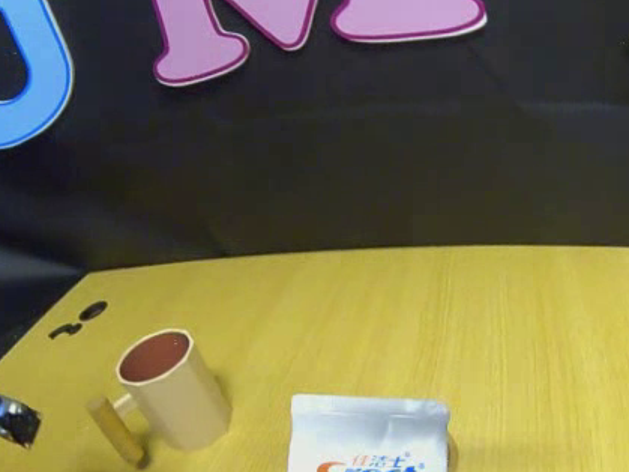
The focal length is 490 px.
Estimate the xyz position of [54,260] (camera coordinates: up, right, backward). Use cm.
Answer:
(-2.3, -48.2, -81.2)

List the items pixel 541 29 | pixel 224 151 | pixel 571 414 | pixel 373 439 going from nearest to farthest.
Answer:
pixel 373 439 < pixel 571 414 < pixel 541 29 < pixel 224 151

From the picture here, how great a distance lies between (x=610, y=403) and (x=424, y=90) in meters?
0.407

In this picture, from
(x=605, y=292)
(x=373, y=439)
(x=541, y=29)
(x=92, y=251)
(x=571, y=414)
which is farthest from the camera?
(x=92, y=251)

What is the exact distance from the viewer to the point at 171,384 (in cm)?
37.2

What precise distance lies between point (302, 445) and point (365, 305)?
1.530 ft

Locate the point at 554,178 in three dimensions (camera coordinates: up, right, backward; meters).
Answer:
(0.095, 0.283, -0.531)

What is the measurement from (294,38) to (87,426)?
0.543 metres

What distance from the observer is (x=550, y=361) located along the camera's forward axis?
0.415 meters

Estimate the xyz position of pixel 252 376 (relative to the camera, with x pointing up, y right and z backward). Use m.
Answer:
(-0.168, -0.068, -0.493)

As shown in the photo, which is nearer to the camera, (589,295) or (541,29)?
(541,29)

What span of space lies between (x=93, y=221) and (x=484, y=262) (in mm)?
604

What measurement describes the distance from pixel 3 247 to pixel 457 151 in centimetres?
77.9

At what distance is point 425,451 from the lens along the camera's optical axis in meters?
0.108

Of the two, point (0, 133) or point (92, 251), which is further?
point (92, 251)

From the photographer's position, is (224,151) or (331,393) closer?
(331,393)

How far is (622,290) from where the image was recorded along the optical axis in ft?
1.592

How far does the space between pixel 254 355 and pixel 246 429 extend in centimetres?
11.9

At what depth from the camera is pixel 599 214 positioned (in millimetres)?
540

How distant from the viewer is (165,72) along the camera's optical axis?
1.779 ft

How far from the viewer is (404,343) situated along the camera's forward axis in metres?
0.493

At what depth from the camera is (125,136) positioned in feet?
2.029

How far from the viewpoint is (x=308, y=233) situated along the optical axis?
68.5cm
